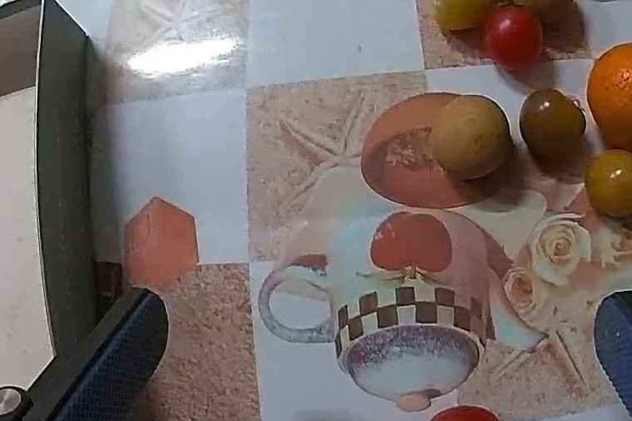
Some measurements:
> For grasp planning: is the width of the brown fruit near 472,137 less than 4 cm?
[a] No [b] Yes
b
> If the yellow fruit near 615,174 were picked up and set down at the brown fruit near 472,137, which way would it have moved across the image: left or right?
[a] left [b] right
a
